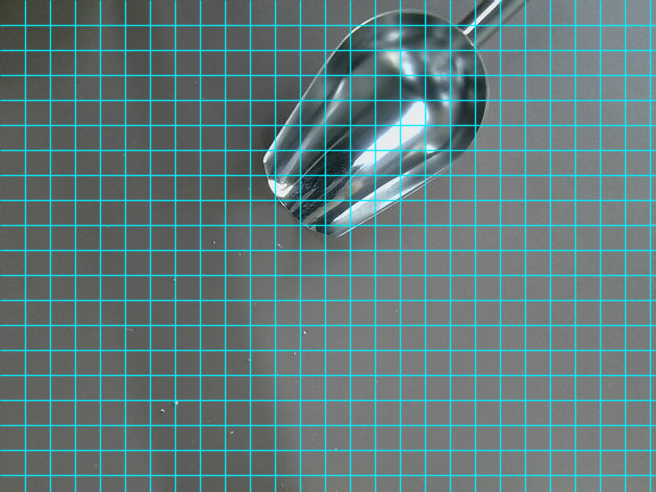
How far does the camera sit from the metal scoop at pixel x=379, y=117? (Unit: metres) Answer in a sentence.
Measured from the camera, the metal scoop at pixel x=379, y=117 is 0.289 meters away.
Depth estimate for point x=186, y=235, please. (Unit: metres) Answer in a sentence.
Point x=186, y=235 appears at a camera distance of 0.319 meters.
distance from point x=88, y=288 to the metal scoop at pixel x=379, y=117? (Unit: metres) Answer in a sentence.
The vector from point x=88, y=288 to the metal scoop at pixel x=379, y=117 has a length of 0.224 meters.
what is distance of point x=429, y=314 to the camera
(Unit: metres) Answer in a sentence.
Seen from the camera, point x=429, y=314 lies at a depth of 0.324 meters.
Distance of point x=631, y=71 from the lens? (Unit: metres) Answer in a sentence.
From the viewpoint of this photo, point x=631, y=71 is 0.311 meters away.
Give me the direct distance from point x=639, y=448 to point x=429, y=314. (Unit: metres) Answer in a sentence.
The distance from point x=639, y=448 to point x=429, y=314 is 0.179 meters.
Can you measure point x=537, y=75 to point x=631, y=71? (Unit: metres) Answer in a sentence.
The real-world distance between point x=537, y=75 and point x=631, y=71 is approximately 0.063 meters.
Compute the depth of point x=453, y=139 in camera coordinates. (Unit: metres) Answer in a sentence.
Along the camera's viewing axis, point x=453, y=139 is 0.285 meters out.
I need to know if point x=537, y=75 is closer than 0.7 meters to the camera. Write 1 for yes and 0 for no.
1
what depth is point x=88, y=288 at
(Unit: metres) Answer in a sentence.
From where the picture was taken, point x=88, y=288 is about 0.321 meters away.
